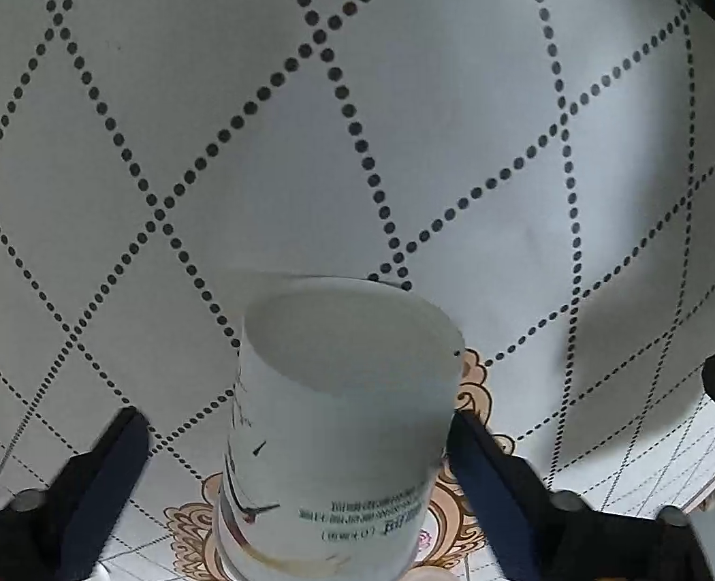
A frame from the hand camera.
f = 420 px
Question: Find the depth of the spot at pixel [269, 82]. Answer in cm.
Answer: Its depth is about 10.5 cm.

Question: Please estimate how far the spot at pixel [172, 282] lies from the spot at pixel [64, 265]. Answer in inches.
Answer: Approximately 1.9 in.

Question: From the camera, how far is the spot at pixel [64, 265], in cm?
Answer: Estimated at 13.7 cm.

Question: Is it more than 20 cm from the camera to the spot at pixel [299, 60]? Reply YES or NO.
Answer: NO

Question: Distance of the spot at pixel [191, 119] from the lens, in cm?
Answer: 10.9 cm.

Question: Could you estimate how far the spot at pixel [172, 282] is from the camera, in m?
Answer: Around 0.144 m.

